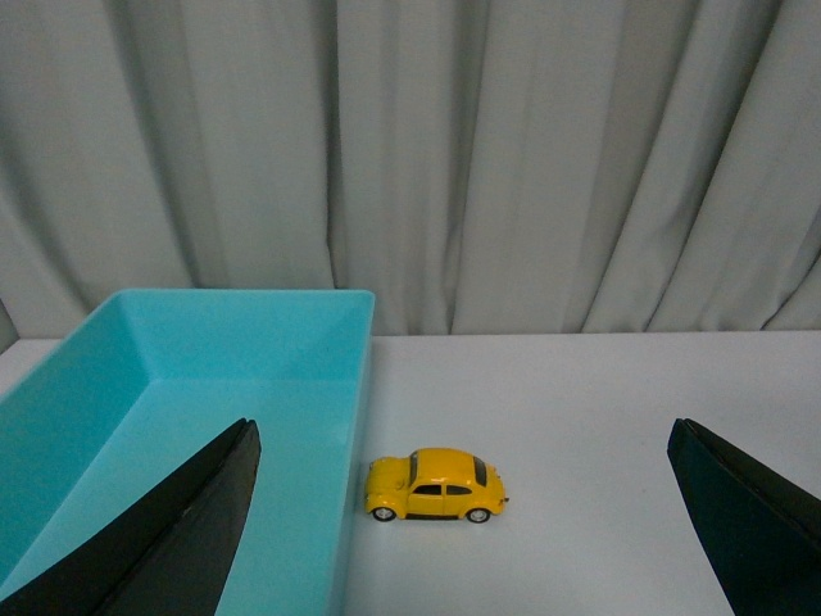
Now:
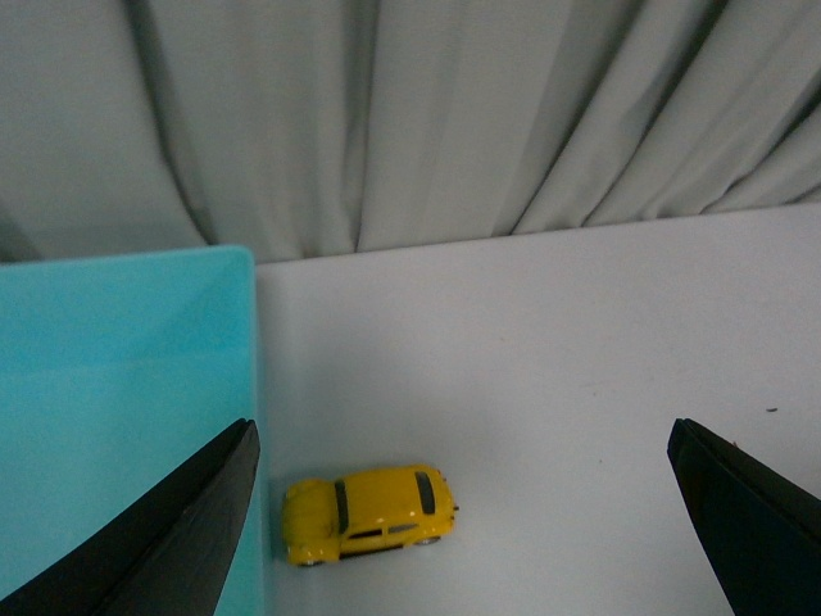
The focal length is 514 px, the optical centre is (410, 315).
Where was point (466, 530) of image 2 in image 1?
[515, 522]
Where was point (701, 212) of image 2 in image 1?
[761, 328]
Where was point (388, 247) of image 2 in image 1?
[475, 332]
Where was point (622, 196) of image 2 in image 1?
[674, 304]
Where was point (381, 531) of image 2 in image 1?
[441, 489]
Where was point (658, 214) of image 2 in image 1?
[718, 327]
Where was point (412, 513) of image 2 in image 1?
[468, 482]
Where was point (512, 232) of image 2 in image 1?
[580, 331]
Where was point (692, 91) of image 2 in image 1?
[710, 212]
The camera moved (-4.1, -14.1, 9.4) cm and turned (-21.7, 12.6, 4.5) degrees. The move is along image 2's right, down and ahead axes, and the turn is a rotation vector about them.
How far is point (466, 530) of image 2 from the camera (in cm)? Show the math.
Same point in image 1: (515, 522)
Lens distortion: small
With the camera's turn undone = (515, 522) rotated by (21.7, -12.6, -4.5) degrees = (403, 311)
Parallax in y = 311 - 530 = -219 px
Pixels from centre = 311 - 315 = -4 px
Depth = (focal length * move down - pixels from centre * move ahead) / parallax = (514 * (-14.1) - (-4) * 9.4) / (-219) = (-7247.4 - (-37.6)) / (-219) = -7209.8 / (-219) = 32.9 cm
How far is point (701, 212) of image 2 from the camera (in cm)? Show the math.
Same point in image 1: (761, 328)
Lens distortion: small
With the camera's turn undone = (761, 328) rotated by (21.7, -12.6, -4.5) degrees = (624, 112)
Parallax in y = 112 - 212 = -100 px
Pixels from centre = 112 - 315 = -203 px
Depth = (focal length * move down - pixels from centre * move ahead) / parallax = (514 * (-14.1) - (-203) * 9.4) / (-100) = (-7247.4 - (-1908.2)) / (-100) = -5339.2 / (-100) = 53.4 cm
